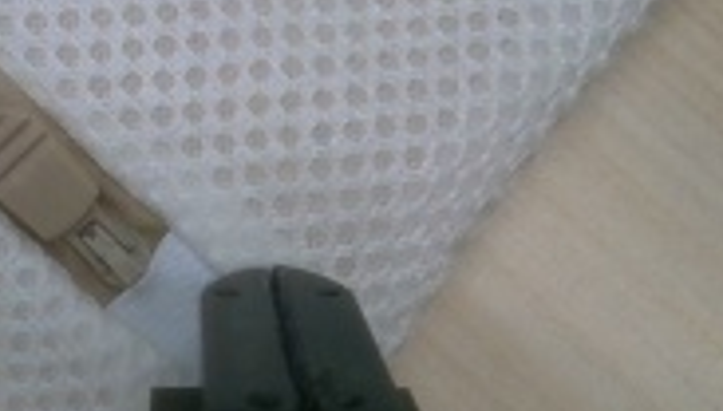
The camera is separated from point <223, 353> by 3.2 inches.
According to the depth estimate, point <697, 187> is 4.8 inches from the camera.
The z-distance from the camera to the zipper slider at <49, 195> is 4.2 inches.
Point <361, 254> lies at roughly 4.2 inches from the camera.
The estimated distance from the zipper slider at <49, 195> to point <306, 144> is 1.3 inches.
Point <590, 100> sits 4.7 inches from the camera.
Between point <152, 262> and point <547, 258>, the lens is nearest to point <152, 262>.
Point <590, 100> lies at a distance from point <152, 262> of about 2.4 inches.
